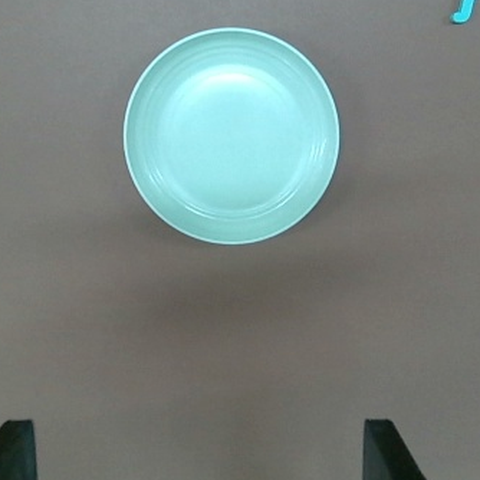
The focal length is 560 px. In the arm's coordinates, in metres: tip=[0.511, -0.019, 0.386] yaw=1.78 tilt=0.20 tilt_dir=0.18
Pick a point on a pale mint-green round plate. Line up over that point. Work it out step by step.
Pale mint-green round plate: at (229, 128)
Going straight down, the gripper lands at: (225, 172)
Offset right in the picture ~ 0.004 m
Offset up in the picture ~ 0.041 m
Picture right, in the arm's axes = (cos(yaw), sin(yaw)) = (cos(1.78), sin(1.78)) = (-0.208, 0.978)
Picture up, in the arm's axes = (-sin(yaw), cos(yaw)) = (-0.978, -0.208)
Move = offset right * picture right + offset up * picture up = 0.004 * (-0.208, 0.978) + 0.041 * (-0.978, -0.208) = (-0.041, -0.005) m
Goal = tip + move = (0.511, -0.019) + (-0.041, -0.005) = (0.470, -0.024) m
Length of the move = sqrt((-0.041)**2 + (-0.005)**2) = 0.041 m
Lined up before moving (within 0.02 m)? 0.041 >= 0.02, so no
